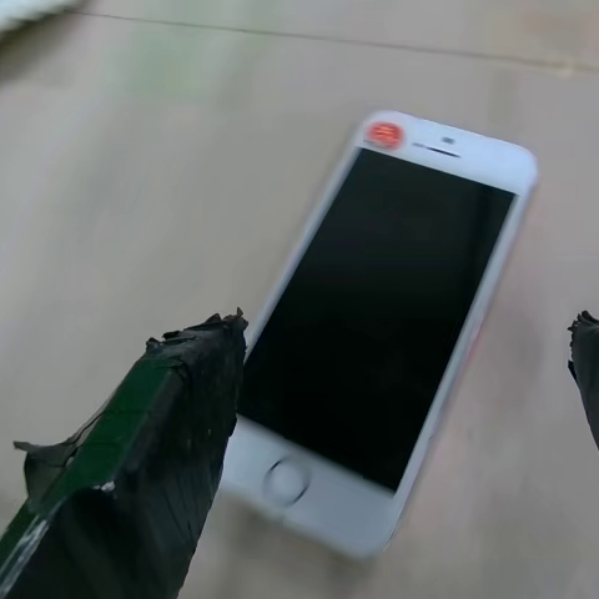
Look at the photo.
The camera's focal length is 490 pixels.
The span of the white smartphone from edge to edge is six centimetres.
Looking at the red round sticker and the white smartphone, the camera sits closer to the white smartphone.
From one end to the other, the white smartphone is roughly thirteen centimetres.
